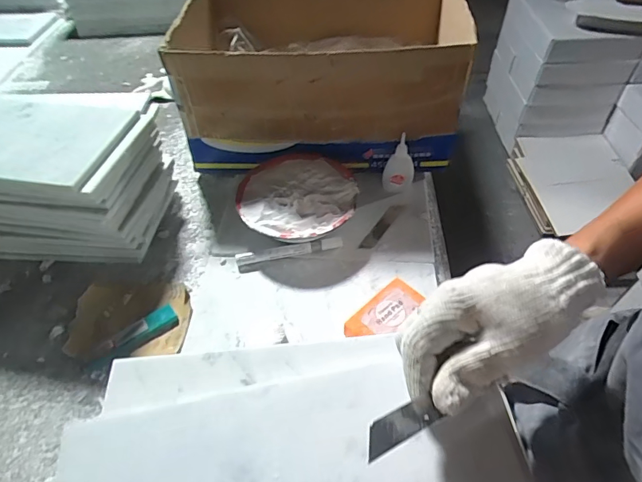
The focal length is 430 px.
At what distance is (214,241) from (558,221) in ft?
4.410

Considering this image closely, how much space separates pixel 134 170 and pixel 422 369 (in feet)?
1.489

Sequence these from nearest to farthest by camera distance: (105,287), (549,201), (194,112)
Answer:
(105,287), (194,112), (549,201)

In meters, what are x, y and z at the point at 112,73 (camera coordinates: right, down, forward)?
(-0.500, -0.401, 1.034)

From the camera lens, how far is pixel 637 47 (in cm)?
143.5

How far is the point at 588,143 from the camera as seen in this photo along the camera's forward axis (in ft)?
5.221

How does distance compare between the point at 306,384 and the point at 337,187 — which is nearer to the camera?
the point at 306,384

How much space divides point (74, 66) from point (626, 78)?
1.721 m

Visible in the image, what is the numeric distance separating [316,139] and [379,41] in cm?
30.0

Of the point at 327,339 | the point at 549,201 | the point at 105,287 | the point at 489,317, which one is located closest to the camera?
the point at 489,317

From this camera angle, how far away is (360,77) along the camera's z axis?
0.556 meters

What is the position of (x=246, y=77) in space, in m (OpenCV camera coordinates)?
(-0.098, -0.213, 0.563)

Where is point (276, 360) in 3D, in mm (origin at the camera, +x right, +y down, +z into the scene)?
(-36, 96, 347)

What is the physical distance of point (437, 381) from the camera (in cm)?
26.6

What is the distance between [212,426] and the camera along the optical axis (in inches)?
12.15

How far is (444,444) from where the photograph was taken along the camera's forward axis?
0.296m

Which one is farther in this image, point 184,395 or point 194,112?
point 194,112

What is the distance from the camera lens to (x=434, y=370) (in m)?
0.269

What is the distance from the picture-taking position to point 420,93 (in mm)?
575

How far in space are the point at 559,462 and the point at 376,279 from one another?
0.284m

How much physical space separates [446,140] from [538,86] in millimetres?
1106

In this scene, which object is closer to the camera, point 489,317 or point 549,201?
point 489,317

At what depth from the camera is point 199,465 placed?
0.293 metres
